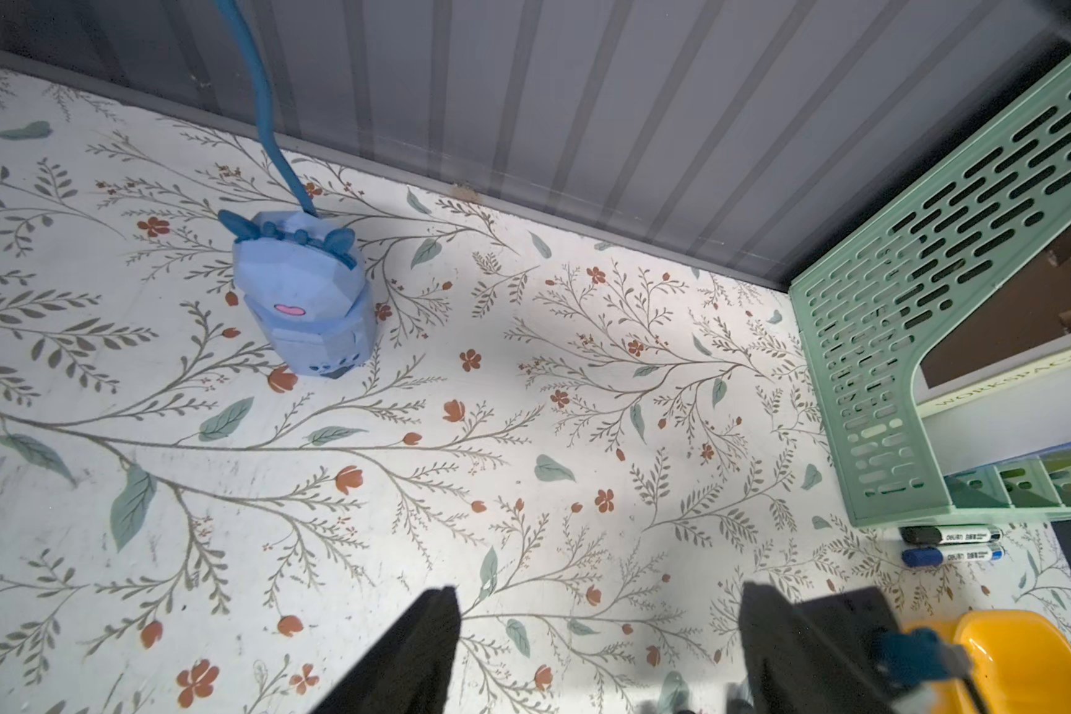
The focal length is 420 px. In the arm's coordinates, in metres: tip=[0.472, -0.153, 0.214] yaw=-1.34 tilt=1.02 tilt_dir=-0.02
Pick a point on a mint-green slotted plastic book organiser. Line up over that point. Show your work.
Mint-green slotted plastic book organiser: at (922, 264)
Where the gripper would land: (476, 612)
Gap right in the picture ~ 0.320 m
Gap up in the picture ~ 0.239 m
Picture right, in the arm's axes = (cos(yaw), sin(yaw)) = (cos(-1.34), sin(-1.34)) = (0.229, -0.973)
Picture up, in the arm's axes = (-sin(yaw), cos(yaw)) = (0.973, 0.229)
Move = gap right * picture right + gap up * picture up = 0.320 * (0.229, -0.973) + 0.239 * (0.973, 0.229) = (0.306, -0.257) m
Target = tip + move = (0.472, -0.153) + (0.306, -0.257) = (0.778, -0.410) m
Distance to move = sqrt(0.306**2 + (-0.257)**2) = 0.400 m
Already lined up (within 0.02 m)? 0.400 >= 0.02, so no
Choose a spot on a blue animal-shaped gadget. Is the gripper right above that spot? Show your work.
Blue animal-shaped gadget: at (294, 256)
Where the gripper would land: (476, 612)
Gap right in the picture ~ -0.115 m
Gap up in the picture ~ 0.137 m
Picture right, in the arm's axes = (cos(yaw), sin(yaw)) = (cos(-1.34), sin(-1.34)) = (0.229, -0.973)
Picture up, in the arm's axes = (-sin(yaw), cos(yaw)) = (0.973, 0.229)
Move = gap right * picture right + gap up * picture up = -0.115 * (0.229, -0.973) + 0.137 * (0.973, 0.229) = (0.107, 0.143) m
Target = tip + move = (0.472, -0.153) + (0.107, 0.143) = (0.579, -0.010) m
Distance to move = sqrt(0.107**2 + 0.143**2) = 0.179 m
Lined up (within 0.02 m)? 0.179 >= 0.02, so no
